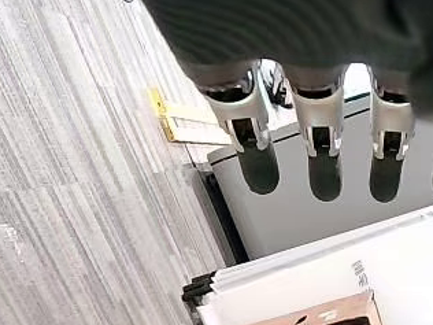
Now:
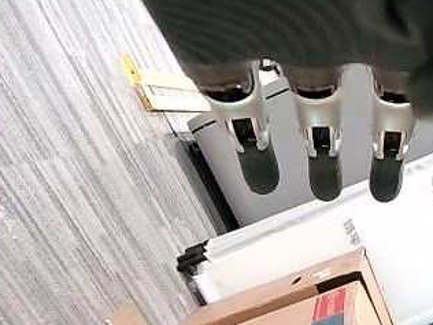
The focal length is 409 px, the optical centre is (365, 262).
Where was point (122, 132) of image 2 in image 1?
[142, 161]
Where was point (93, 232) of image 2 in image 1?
[102, 258]
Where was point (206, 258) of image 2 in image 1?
[212, 289]
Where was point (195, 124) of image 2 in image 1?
[215, 156]
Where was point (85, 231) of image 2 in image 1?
[94, 257]
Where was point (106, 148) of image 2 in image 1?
[124, 176]
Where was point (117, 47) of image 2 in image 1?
[146, 79]
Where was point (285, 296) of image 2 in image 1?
out of view
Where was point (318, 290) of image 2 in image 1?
out of view
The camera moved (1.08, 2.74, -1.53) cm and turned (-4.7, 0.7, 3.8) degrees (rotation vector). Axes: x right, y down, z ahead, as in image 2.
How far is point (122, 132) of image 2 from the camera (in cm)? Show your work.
Match in image 1: (142, 161)
Lens distortion: small
With the camera's turn undone = (142, 161) rotated by (4.7, -0.7, -3.8) degrees = (123, 140)
Parallax in y = 140 - 132 = 8 px, too small to triangulate
Depth by eye: about 128.2 cm
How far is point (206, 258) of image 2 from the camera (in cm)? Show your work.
Match in image 1: (212, 289)
Lens distortion: small
With the camera's turn undone = (212, 289) rotated by (4.7, -0.7, -3.8) degrees = (208, 266)
Parallax in y = 266 - 258 = 8 px, too small to triangulate
Depth by eye: about 129.5 cm
